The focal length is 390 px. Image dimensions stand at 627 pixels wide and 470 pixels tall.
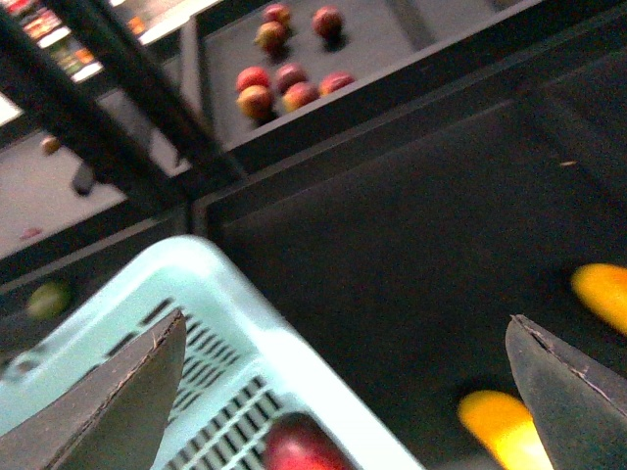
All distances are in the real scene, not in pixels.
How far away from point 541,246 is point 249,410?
0.438 meters

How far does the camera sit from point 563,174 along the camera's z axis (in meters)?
0.584

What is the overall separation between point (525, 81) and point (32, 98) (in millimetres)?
794

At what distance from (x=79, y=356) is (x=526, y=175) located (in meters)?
0.626

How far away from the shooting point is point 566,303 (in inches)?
18.93

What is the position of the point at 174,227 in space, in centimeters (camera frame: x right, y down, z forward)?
(-27.4, -2.4, 76.9)

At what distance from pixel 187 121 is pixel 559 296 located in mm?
621

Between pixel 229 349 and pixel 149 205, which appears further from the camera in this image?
pixel 149 205

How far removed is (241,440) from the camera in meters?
0.398

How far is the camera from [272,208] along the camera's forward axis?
2.495ft

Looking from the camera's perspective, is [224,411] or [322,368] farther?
[224,411]

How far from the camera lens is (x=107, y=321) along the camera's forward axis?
0.236 meters

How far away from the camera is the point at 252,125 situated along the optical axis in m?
0.932

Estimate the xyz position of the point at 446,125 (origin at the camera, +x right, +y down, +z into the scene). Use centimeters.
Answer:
(24.3, -20.9, 71.3)

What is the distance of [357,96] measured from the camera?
763 mm

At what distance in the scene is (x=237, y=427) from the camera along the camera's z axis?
0.414 metres

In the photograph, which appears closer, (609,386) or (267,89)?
(609,386)

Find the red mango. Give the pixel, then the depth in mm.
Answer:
(299, 446), 351 mm
